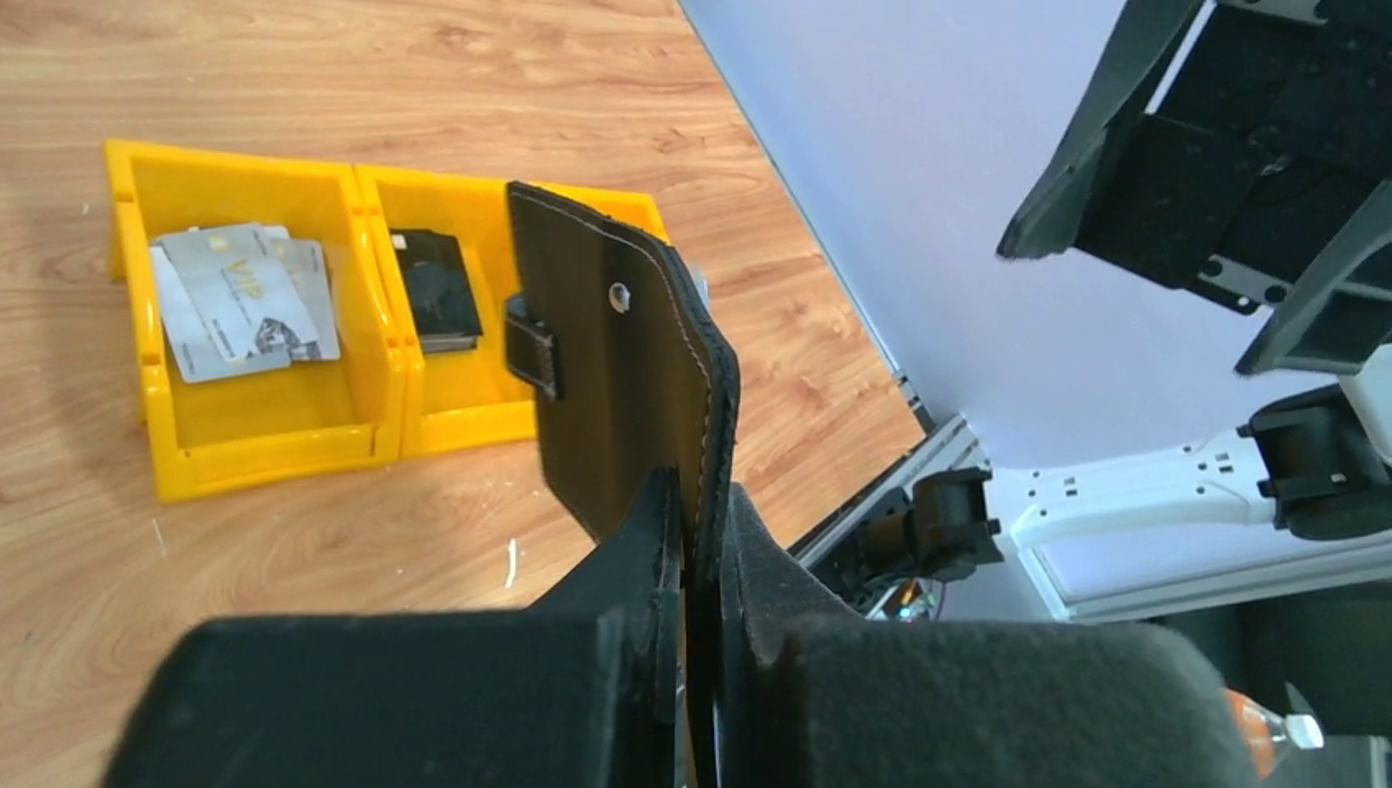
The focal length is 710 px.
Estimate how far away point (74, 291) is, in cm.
38.6
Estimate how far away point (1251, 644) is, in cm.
223.3
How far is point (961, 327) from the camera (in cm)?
89.9
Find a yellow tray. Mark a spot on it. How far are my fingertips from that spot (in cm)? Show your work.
Where the fingertips would meet: at (705, 489), depth ≈ 14.9 cm
Yellow tray: at (389, 403), depth ≈ 40.9 cm
Ahead = object depth - fingertip depth = 40.9 - 14.9 = 26.0 cm
Right of the fingertips ≈ -18.4 cm
Down from the fingertips ≈ -1.7 cm
Straight-line distance = √(ahead² + right² + down²) = √(26.0² + (-18.4)² + (-1.7)²) = 31.9 cm
